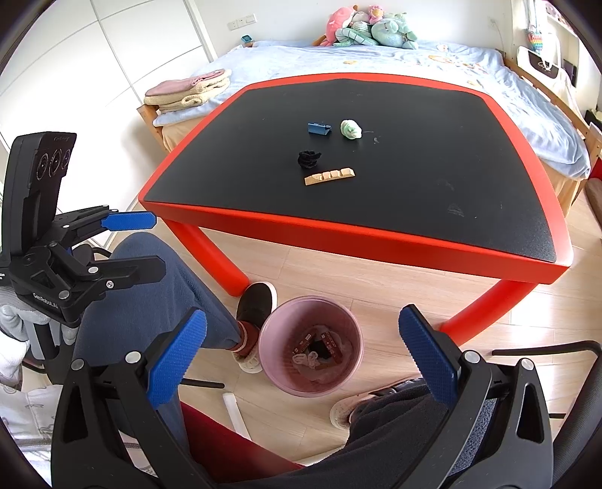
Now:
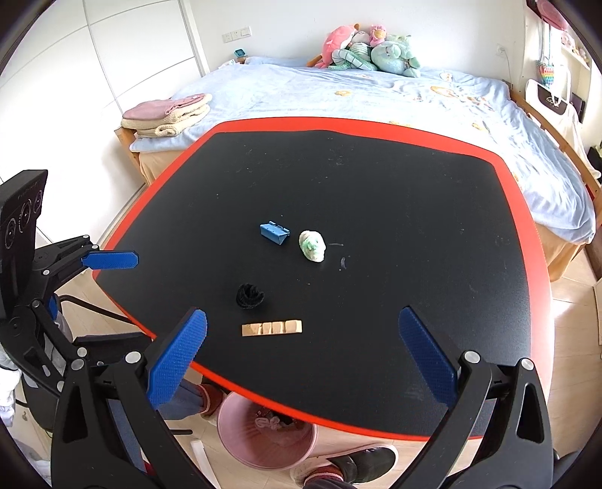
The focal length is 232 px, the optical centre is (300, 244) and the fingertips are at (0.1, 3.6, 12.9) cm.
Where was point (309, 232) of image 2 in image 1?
[348, 120]
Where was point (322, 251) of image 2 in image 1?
[360, 132]
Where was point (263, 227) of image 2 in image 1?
[310, 126]
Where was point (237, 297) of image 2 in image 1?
[299, 158]
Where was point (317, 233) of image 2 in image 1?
[354, 121]
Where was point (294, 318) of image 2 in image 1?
[347, 167]
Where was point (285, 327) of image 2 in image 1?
[341, 173]
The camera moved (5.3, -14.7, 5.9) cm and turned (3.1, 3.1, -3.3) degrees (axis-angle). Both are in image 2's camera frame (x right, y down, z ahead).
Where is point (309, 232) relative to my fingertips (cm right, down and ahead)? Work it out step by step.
Same point in image 1: (348, 120)
Lens distortion: too large to triangulate
Depth by eye: about 25.4 cm
Right of the camera = (x - centre x) * depth / focal length = (309 - 300) * 25.4 / 232 = 1.0 cm
Down from the camera = (y - centre y) * depth / focal length = (232 - 244) * 25.4 / 232 = -1.3 cm
From the fingertips = (right, down, depth) - fingertips = (1.0, -1.3, 25.4) - (0.1, 3.6, 12.9) = (0.9, -4.9, 12.5) cm
Between the fingers? no
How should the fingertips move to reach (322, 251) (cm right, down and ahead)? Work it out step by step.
Same point in image 1: (360, 132)
Lens distortion: too large to triangulate
Depth by eye: about 24.9 cm
Right of the camera = (x - centre x) * depth / focal length = (322 - 300) * 24.9 / 232 = 2.4 cm
Down from the camera = (y - centre y) * depth / focal length = (251 - 244) * 24.9 / 232 = 0.8 cm
From the fingertips = (right, down, depth) - fingertips = (2.4, 0.8, 24.9) - (0.1, 3.6, 12.9) = (2.3, -2.8, 12.0) cm
Between the fingers? no
